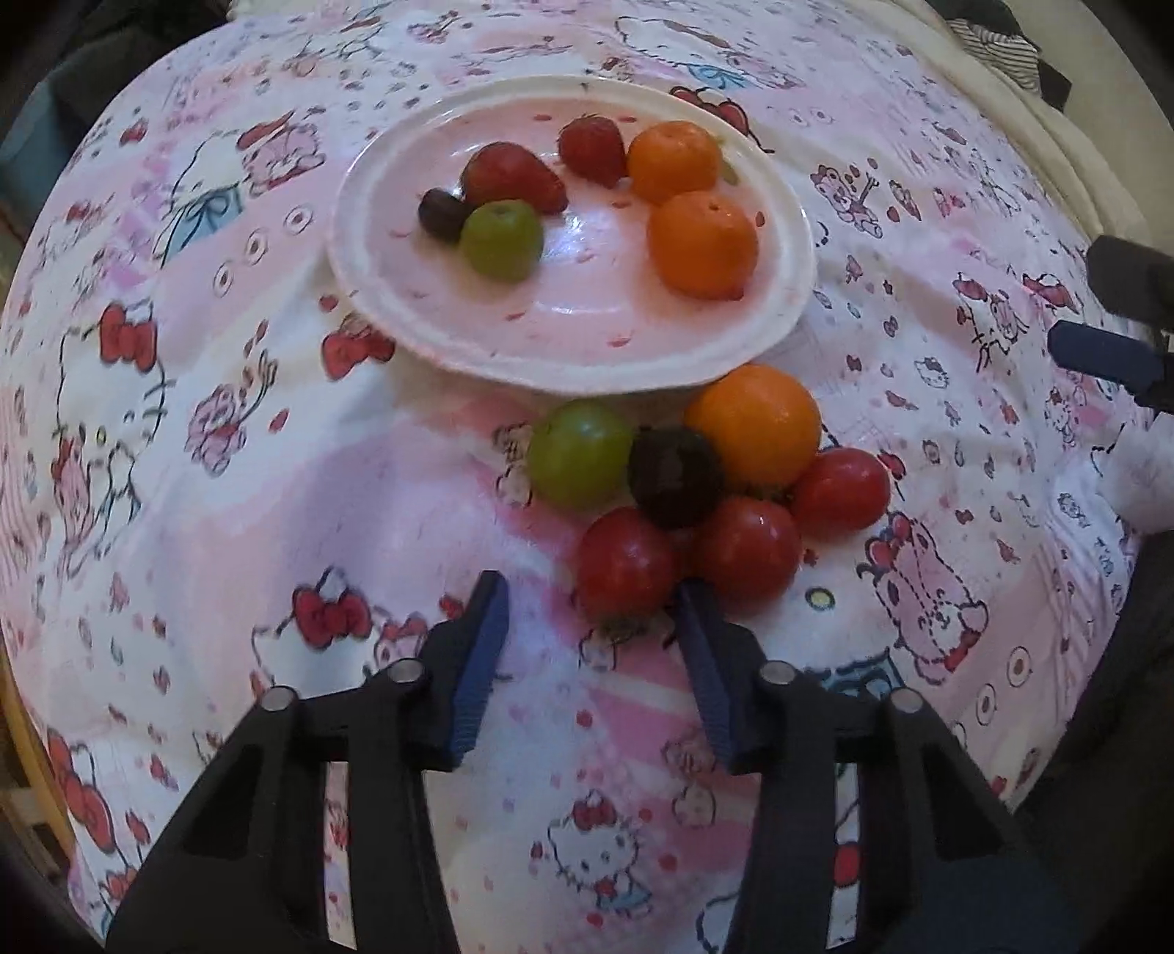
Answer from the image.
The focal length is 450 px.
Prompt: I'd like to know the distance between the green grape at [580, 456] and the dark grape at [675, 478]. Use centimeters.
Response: Approximately 2.6 cm.

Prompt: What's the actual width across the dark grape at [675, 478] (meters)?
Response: Approximately 0.025 m.

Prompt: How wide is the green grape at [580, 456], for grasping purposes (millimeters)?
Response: Approximately 28 mm.

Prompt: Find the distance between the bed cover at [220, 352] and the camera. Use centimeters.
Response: Approximately 13.4 cm.

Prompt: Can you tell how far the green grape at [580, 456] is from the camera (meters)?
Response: Approximately 0.119 m.

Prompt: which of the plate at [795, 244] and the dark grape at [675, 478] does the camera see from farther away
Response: The plate.

